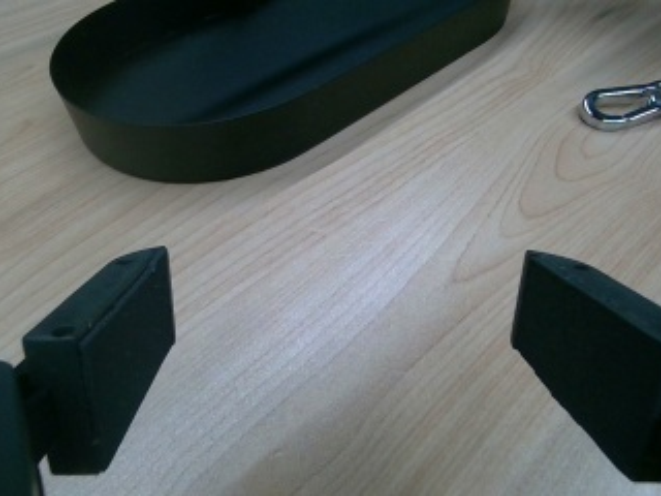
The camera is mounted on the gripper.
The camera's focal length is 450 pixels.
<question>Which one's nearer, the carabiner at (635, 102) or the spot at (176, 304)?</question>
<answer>Closer: the spot at (176, 304)</answer>
